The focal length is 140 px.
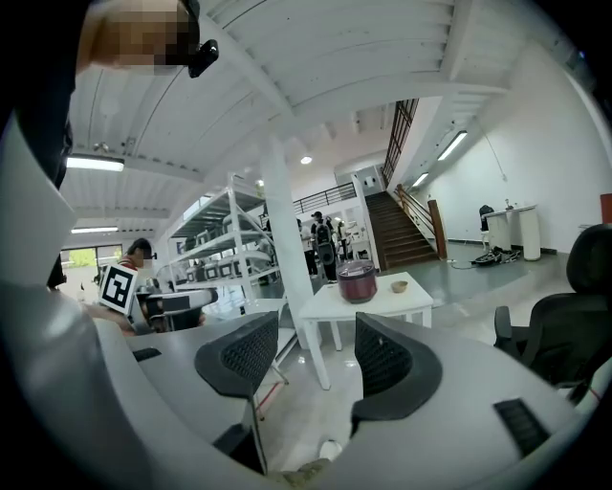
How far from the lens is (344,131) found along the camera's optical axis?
19.747 ft

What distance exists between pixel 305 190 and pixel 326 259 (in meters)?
5.300

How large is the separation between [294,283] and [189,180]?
2.456 meters

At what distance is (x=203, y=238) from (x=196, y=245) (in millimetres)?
228

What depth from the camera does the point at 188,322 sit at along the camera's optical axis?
0.183 m

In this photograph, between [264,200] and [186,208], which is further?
[186,208]

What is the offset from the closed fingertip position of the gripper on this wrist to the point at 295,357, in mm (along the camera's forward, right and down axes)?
(1244, -179, 1201)

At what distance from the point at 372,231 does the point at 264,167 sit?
247.3 centimetres

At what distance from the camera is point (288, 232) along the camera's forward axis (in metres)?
1.512

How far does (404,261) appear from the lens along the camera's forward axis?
117.40 inches

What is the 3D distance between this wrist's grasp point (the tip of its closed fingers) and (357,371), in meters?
1.461

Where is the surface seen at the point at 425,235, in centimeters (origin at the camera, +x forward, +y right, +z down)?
(332.2, 302.6, -22.0)

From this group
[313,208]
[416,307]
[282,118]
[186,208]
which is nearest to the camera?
[416,307]

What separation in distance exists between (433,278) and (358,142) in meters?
6.962

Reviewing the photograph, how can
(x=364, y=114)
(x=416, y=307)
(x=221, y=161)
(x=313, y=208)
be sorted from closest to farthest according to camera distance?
(x=416, y=307) → (x=221, y=161) → (x=364, y=114) → (x=313, y=208)

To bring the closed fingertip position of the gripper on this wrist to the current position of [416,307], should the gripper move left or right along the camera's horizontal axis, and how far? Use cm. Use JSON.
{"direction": "right", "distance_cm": 55.8}

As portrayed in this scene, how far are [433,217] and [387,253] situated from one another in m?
1.387

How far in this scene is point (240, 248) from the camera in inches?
45.02

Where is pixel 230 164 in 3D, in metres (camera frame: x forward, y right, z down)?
(1.887, -1.261, -1.233)

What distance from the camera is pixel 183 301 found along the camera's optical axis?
16.3 centimetres

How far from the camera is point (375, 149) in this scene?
594.0cm

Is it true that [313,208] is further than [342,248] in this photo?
Yes

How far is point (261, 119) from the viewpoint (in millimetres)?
1465

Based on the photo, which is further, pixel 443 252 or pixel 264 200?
pixel 443 252

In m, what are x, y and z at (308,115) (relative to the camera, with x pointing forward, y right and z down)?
(1.395, -0.053, -1.546)

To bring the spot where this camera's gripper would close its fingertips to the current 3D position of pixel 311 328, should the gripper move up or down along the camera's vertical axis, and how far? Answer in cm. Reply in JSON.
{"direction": "down", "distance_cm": 51.3}

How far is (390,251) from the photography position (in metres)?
3.453
